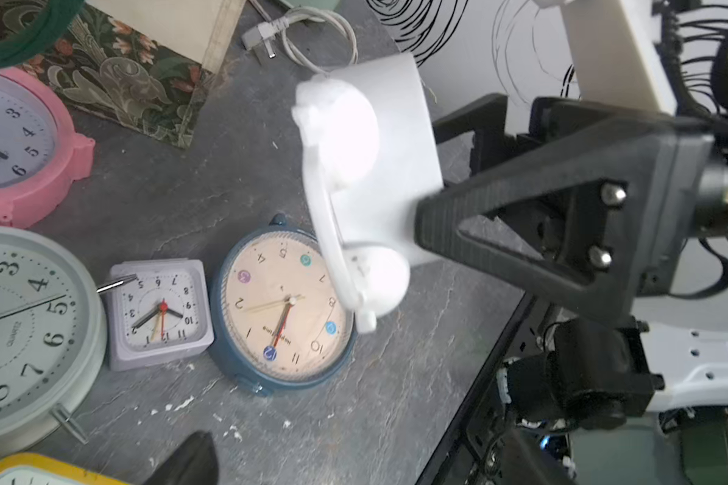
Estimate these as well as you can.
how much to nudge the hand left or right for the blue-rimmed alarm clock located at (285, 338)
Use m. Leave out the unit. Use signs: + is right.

-0.057

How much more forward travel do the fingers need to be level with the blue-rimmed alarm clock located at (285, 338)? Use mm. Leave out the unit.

176

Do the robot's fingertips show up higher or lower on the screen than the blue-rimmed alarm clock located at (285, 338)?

lower

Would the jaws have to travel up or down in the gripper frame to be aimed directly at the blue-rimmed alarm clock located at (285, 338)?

down

